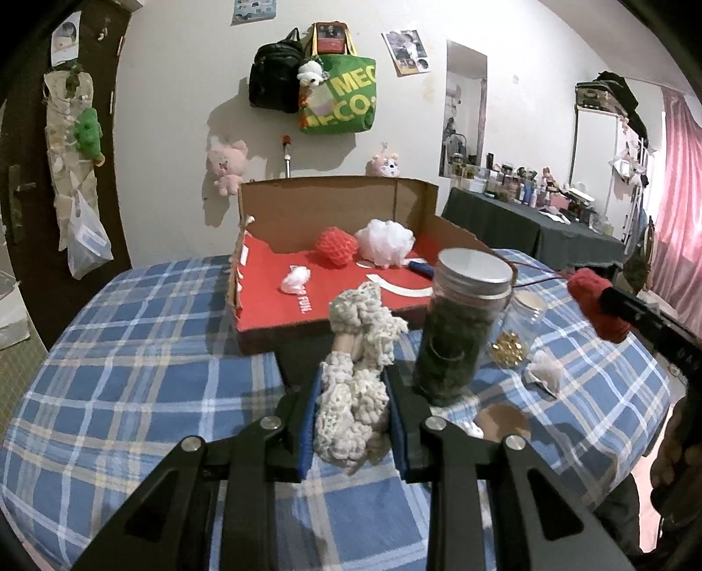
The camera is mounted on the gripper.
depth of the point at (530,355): 275 millimetres
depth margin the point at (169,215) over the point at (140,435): 938 millimetres
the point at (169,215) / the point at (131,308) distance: 1088 millimetres
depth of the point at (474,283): 159 millimetres
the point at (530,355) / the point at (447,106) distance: 1451 millimetres
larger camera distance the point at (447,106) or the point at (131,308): The point at (447,106)
